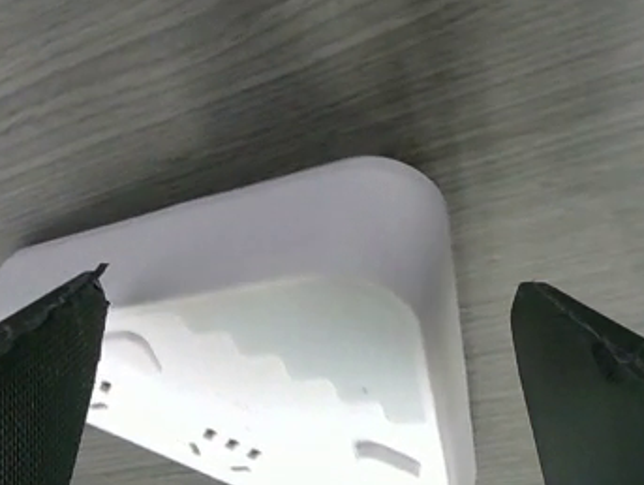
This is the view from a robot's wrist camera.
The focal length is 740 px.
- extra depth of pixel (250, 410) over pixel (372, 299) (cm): 4
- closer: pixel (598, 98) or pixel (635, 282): pixel (598, 98)
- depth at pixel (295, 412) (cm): 17
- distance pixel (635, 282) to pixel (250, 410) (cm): 10
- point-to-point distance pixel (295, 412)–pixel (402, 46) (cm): 8
